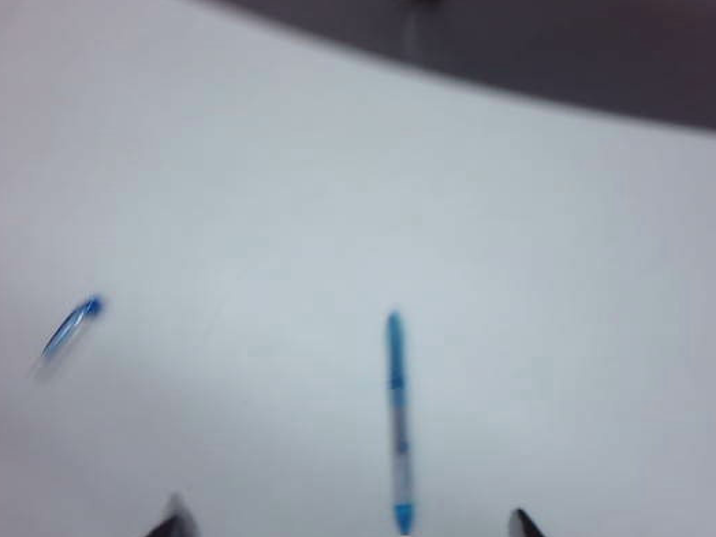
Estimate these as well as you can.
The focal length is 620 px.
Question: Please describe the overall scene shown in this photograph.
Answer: A pale, mostly empty surface fills most of the view, with a dark area beyond its curved edge at the top. A long blue pen lies to the right of the centre, and a shorter blue and clear item that resembles a pen or its cap lies at the left. Two dark tips, probably those of the gripper, are visible at the bottom, and the image is somewhat blurred.

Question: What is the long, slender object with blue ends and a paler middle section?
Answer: It appears to be a pen.

Question: What's the remaining forward stroke to the spot at pixel (71,329)?
Answer: 28.5 cm

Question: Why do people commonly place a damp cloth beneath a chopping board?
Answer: A damp cloth helps to prevent the chopping board from slipping during use.

Question: What's the z-distance of the pen at pixel (396,425) from the camera?
Answer: 38.8 cm

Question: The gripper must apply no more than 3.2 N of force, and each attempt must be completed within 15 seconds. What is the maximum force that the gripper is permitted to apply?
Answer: The maximum permitted force is 3.2 N.

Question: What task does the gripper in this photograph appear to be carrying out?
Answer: The gripper appears to be approaching a pen on a white surface, possibly to pick it up.

